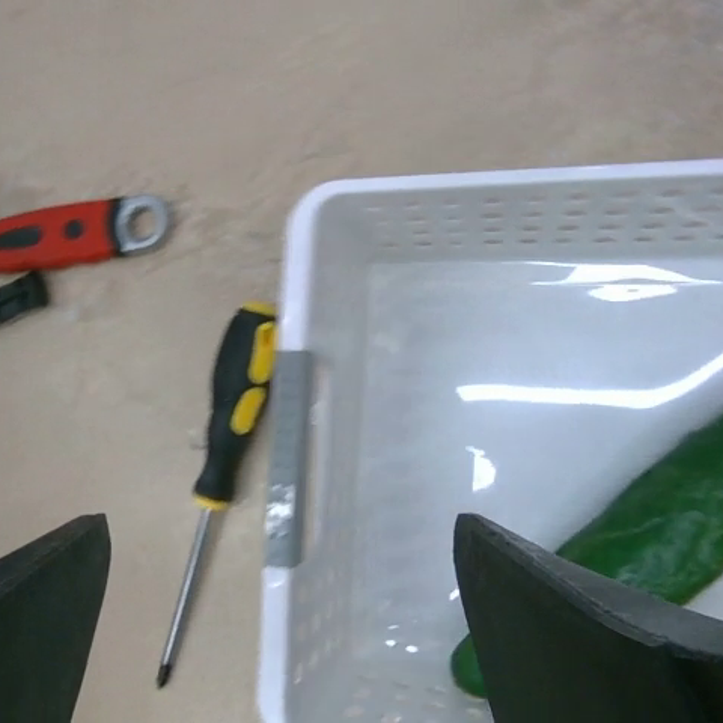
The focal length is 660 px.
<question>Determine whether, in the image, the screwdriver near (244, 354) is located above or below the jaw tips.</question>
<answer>above</answer>
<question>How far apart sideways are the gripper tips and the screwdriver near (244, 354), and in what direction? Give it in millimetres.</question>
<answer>left by 17 mm</answer>
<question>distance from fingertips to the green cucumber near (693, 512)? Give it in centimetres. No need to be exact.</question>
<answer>roughly 17 cm</answer>
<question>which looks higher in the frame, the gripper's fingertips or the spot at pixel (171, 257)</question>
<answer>the spot at pixel (171, 257)</answer>
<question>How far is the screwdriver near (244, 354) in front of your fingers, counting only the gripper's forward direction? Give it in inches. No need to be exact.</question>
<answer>roughly 6 in</answer>
